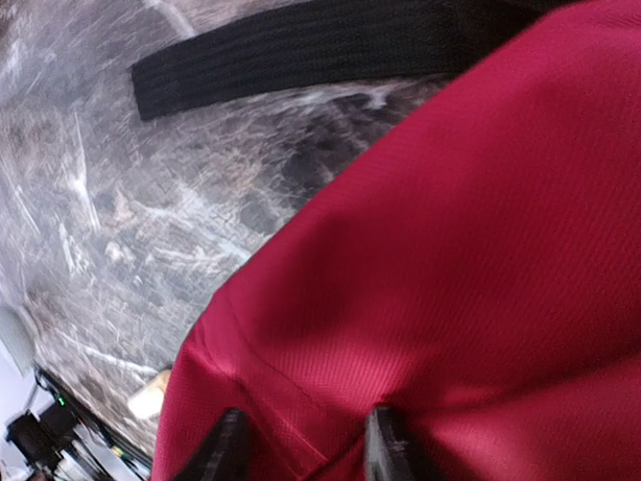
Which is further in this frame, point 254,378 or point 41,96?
point 41,96

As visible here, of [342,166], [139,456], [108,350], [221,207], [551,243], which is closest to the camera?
[551,243]

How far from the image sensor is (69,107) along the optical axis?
0.152 meters

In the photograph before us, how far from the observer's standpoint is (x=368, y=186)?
0.079 m

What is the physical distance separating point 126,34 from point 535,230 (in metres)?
0.159

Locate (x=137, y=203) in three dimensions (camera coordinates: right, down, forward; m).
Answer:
(-0.088, -0.018, 0.156)

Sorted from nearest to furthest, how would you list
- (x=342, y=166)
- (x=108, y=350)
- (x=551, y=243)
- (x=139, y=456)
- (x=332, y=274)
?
(x=551, y=243) → (x=332, y=274) → (x=342, y=166) → (x=108, y=350) → (x=139, y=456)

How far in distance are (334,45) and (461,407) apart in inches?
4.03

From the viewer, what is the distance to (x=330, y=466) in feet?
0.290

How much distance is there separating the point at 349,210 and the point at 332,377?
4.3cm

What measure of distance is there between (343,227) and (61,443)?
62.6 cm

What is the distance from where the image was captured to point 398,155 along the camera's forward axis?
0.247 feet

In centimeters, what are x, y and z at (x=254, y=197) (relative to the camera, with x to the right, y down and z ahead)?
(-2.4, -1.5, 12.6)

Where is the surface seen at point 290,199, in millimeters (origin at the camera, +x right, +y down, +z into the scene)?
(-10, -14, 120)

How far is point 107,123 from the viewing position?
143 mm

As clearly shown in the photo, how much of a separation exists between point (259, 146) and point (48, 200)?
192 millimetres

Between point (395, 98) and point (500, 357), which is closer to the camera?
point (500, 357)

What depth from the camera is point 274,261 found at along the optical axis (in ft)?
0.293

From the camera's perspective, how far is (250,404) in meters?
0.094

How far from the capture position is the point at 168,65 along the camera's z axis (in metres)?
0.116

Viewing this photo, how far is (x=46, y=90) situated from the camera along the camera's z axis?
15.5cm

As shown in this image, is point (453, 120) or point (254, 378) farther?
point (254, 378)

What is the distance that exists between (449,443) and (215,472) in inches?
2.17
